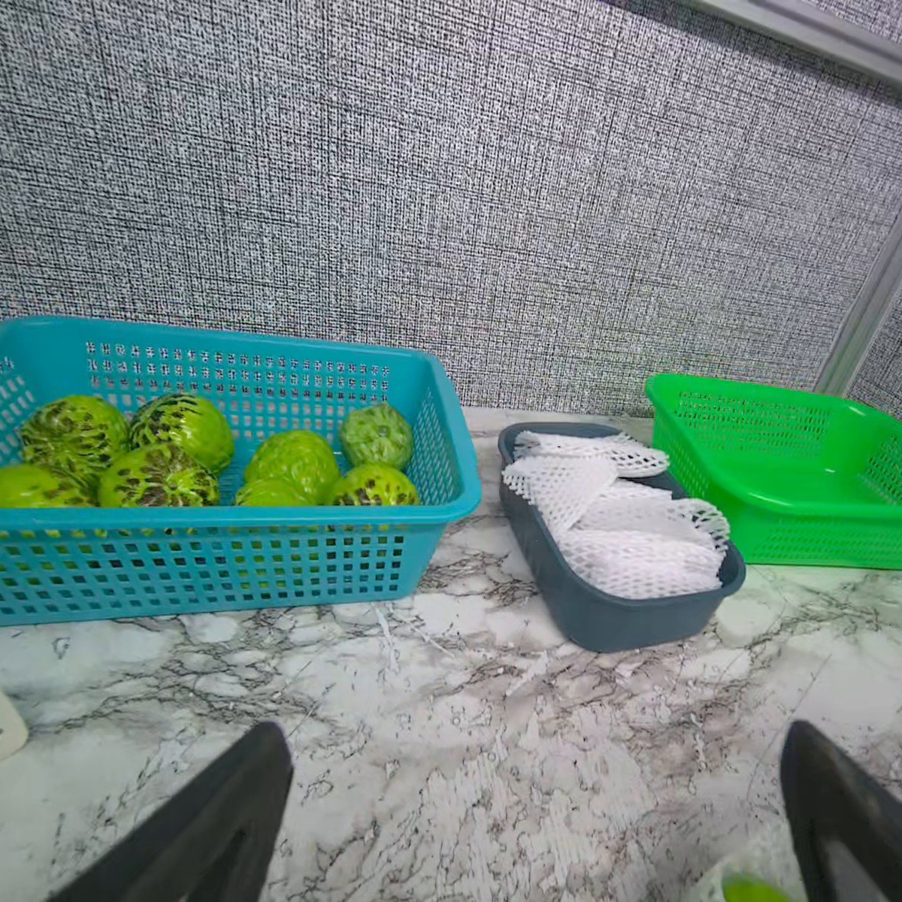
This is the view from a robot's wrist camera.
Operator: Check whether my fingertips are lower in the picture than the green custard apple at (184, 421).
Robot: Yes.
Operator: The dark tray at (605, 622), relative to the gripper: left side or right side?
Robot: Right.
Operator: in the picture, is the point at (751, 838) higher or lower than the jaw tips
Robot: Lower.
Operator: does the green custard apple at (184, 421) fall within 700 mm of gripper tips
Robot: Yes.
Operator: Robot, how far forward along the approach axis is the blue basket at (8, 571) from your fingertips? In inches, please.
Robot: 6.1 in.
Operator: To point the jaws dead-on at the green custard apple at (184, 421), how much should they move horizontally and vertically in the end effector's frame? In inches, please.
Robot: 10.5 in left, then 2.6 in down.
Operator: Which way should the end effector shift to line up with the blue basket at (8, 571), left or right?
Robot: Left.
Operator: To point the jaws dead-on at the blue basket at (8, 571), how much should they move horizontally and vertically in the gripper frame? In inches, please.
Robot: 11.0 in left, then 3.3 in down.
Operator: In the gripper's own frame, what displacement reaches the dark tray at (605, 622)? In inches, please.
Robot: 2.3 in right, then 6.5 in down, then 8.0 in forward.
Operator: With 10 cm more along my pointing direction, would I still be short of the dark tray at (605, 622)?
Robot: Yes.
